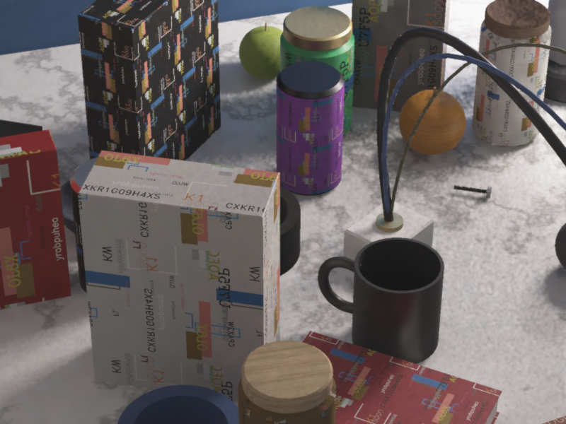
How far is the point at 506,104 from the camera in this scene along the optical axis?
1.619 m

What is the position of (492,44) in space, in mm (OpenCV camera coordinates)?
(210, -168, 1589)

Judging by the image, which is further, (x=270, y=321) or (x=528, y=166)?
(x=528, y=166)

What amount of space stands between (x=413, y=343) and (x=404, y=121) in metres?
0.324

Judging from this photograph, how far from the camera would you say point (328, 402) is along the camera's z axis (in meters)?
1.174

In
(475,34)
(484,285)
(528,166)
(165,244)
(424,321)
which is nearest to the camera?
(165,244)

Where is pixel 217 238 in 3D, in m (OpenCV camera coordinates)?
(-0.051, 0.021, 1.247)

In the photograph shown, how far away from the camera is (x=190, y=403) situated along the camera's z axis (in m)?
1.290

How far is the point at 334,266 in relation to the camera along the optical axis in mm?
1392

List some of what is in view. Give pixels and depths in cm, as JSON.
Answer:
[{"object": "mug", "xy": [389, 311], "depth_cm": 134.8}, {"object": "box", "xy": [179, 269], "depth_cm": 127.5}]

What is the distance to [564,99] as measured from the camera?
1.720 m

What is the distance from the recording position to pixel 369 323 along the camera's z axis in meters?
1.367

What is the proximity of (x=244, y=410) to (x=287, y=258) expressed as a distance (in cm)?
32.4

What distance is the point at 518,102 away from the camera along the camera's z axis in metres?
1.267

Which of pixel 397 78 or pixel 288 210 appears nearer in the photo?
pixel 288 210

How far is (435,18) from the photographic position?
1.636m

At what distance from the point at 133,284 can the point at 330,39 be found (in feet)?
1.344

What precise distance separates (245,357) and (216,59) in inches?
16.55
